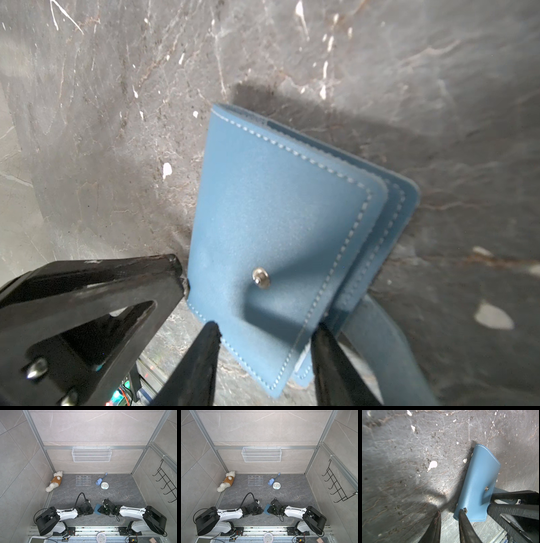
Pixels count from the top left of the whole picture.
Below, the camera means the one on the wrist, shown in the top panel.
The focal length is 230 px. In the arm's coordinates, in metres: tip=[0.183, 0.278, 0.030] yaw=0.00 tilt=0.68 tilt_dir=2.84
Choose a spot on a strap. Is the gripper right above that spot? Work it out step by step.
Strap: pixel (376, 337)
Going straight down, the gripper lands at: (266, 330)
Offset right in the picture ≈ 0.039 m
Offset up in the picture ≈ 0.012 m, ignoring height (the point only appears below the landing spot because of the viewpoint)
Picture right, in the arm's axes = (cos(yaw), sin(yaw)) = (cos(0.00), sin(0.00)) = (1.000, 0.000)
Picture up, in the arm's axes = (-sin(yaw), cos(yaw)) = (0.000, 1.000)
Move = offset right × picture right + offset up × picture up = 0.039 × (1.000, 0.000) + 0.012 × (0.000, 1.000) = (0.039, 0.012) m
Target = tip + move = (0.183, 0.278) + (0.039, 0.012) = (0.222, 0.290) m
Length of the move = √(0.039² + 0.012²) = 0.041 m
Lined up (within 0.02 m)? 0.041 ≥ 0.02, so no
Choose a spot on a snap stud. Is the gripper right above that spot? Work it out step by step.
Snap stud: pixel (261, 277)
Going straight down, the gripper lands at: (266, 330)
Offset right in the picture ≈ -0.003 m
Offset up in the picture ≈ 0.023 m
Picture right, in the arm's axes = (cos(yaw), sin(yaw)) = (cos(0.00), sin(0.00)) = (1.000, 0.000)
Picture up, in the arm's axes = (-sin(yaw), cos(yaw)) = (0.000, 1.000)
Move = offset right × picture right + offset up × picture up = -0.003 × (1.000, 0.000) + 0.023 × (0.000, 1.000) = (-0.003, 0.023) m
Target = tip + move = (0.183, 0.278) + (-0.003, 0.023) = (0.180, 0.301) m
Length of the move = √((-0.003)² + 0.023²) = 0.023 m
Lined up (within 0.02 m)? 0.023 ≥ 0.02, so no
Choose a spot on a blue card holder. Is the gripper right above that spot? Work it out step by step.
Blue card holder: pixel (272, 217)
Going straight down, the gripper lands at: (266, 330)
Offset right in the picture ≈ 0.002 m
Offset up in the picture ≈ 0.048 m
Picture right, in the arm's axes = (cos(yaw), sin(yaw)) = (cos(0.00), sin(0.00)) = (1.000, 0.000)
Picture up, in the arm's axes = (-sin(yaw), cos(yaw)) = (0.000, 1.000)
Move = offset right × picture right + offset up × picture up = 0.002 × (1.000, 0.000) + 0.048 × (0.000, 1.000) = (0.002, 0.048) m
Target = tip + move = (0.183, 0.278) + (0.002, 0.048) = (0.185, 0.326) m
Length of the move = √(0.002² + 0.048²) = 0.048 m
Lined up (within 0.02 m)? 0.048 ≥ 0.02, so no
